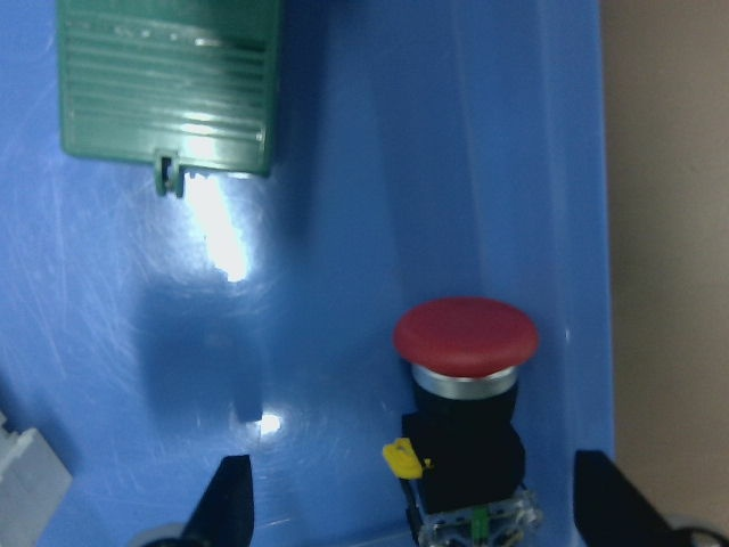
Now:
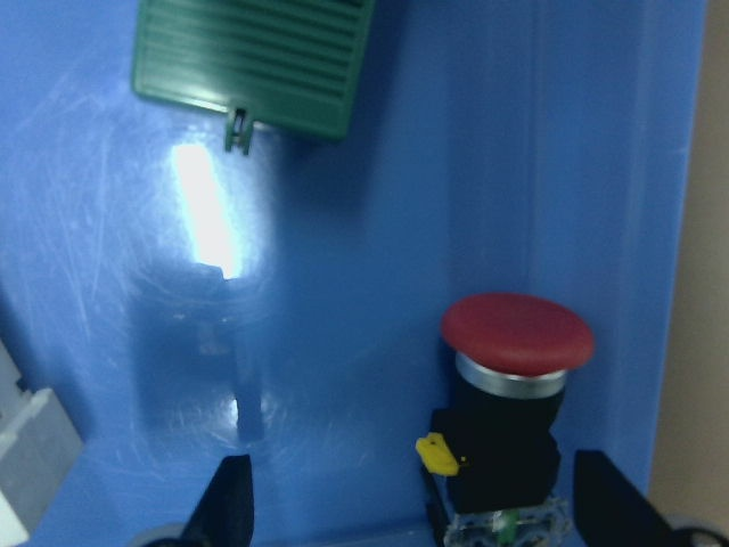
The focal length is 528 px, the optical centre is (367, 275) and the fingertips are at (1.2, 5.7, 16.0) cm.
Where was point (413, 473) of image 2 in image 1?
[391, 478]
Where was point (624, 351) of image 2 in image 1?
[571, 342]
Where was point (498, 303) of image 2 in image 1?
[448, 309]
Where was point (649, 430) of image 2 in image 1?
[606, 415]
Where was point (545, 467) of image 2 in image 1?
[510, 462]
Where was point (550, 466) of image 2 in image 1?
[516, 460]
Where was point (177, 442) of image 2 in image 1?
[161, 469]
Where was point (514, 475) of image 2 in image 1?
[478, 473]
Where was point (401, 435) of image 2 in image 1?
[375, 443]
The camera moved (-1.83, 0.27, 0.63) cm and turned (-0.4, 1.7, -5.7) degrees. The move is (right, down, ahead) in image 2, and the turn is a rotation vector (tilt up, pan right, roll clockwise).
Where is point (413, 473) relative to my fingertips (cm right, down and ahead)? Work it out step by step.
Match in image 1: (391, 478)
Lens distortion: small
Without the rotation = (391, 478) rotated by (0.4, -1.7, 5.7) degrees = (355, 474)
Parallax in x = 355 - 413 = -58 px
Pixels from centre = 355 - 367 = -12 px
Depth = (focal length * move right - pixels from centre * move ahead) / parallax = (528 * (-1.83) - (-12) * 0.63) / (-58) = (-966.24 - (-7.56)) / (-58) = -958.68 / (-58) = 16.5 cm
Right of the camera = (x - centre x) * depth / focal length = (413 - 367) * 16.5 / 528 = 1.4 cm
Down from the camera = (y - centre y) * depth / focal length = (473 - 275) * 16.5 / 528 = 6.2 cm
From the fingertips = (right, down, depth) - fingertips = (1.4, 6.2, 16.5) - (1.2, 5.7, 16.0) = (0.2, 0.5, 0.5) cm
If I closed now, would that point be between the fingertips? yes
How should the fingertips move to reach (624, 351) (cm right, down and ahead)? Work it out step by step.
Match in image 1: (571, 342)
Lens distortion: small
Without the rotation = (571, 342) rotated by (0.4, -1.7, 5.7) degrees = (546, 356)
Parallax in x = 546 - 624 = -78 px
Pixels from centre = 546 - 367 = 179 px
Depth = (focal length * move right - pixels from centre * move ahead) / parallax = (528 * (-1.83) - 179 * 0.63) / (-78) = (-966.24 - 112.77) / (-78) = -1079.01 / (-78) = 13.8 cm
Right of the camera = (x - centre x) * depth / focal length = (624 - 367) * 13.8 / 528 = 6.7 cm
Down from the camera = (y - centre y) * depth / focal length = (351 - 275) * 13.8 / 528 = 2.0 cm
From the fingertips = (right, down, depth) - fingertips = (6.7, 2.0, 13.8) - (1.2, 5.7, 16.0) = (5.5, -3.7, -2.2) cm
If I closed now, would that point be between the fingertips? no
